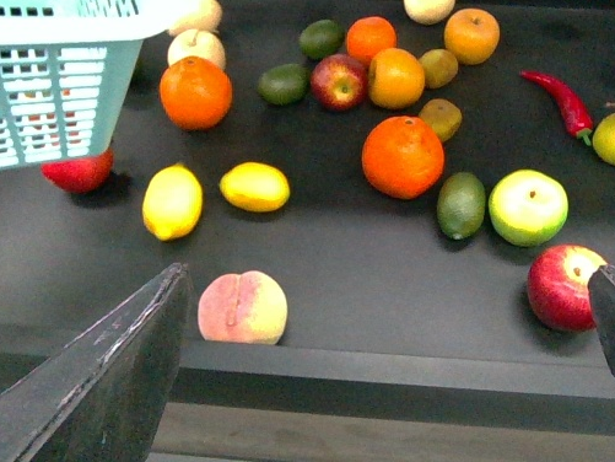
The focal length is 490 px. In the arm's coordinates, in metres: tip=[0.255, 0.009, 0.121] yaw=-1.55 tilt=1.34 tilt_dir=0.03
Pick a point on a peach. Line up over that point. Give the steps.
Peach: pixel (243, 309)
Spot straight below the gripper: below the picture
Gap right in the picture ≈ -0.101 m
Gap up in the picture ≈ 0.178 m
Picture right, in the arm's axes = (cos(yaw), sin(yaw)) = (cos(-1.55), sin(-1.55)) = (0.021, -1.000)
Picture up, in the arm's axes = (-sin(yaw), cos(yaw)) = (1.000, 0.021)
Move = gap right × picture right + gap up × picture up = -0.101 × (0.021, -1.000) + 0.178 × (1.000, 0.021) = (0.176, 0.105) m
Target = tip + move = (0.255, 0.009) + (0.176, 0.105) = (0.431, 0.114) m
Length of the move = √(0.176² + 0.105²) = 0.205 m
Lined up already (within 0.02 m)? 0.205 ≥ 0.02, so no
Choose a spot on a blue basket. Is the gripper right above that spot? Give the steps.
Blue basket: pixel (60, 87)
Spot straight below the gripper: below the picture
Gap right in the picture ≈ -0.197 m
Gap up in the picture ≈ 0.210 m
Picture right, in the arm's axes = (cos(yaw), sin(yaw)) = (cos(-1.55), sin(-1.55)) = (0.021, -1.000)
Picture up, in the arm's axes = (-sin(yaw), cos(yaw)) = (1.000, 0.021)
Move = gap right × picture right + gap up × picture up = -0.197 × (0.021, -1.000) + 0.210 × (1.000, 0.021) = (0.206, 0.201) m
Target = tip + move = (0.255, 0.009) + (0.206, 0.201) = (0.461, 0.210) m
Length of the move = √(0.206² + 0.201²) = 0.288 m
Lined up (within 0.02 m)? 0.288 ≥ 0.02, so no
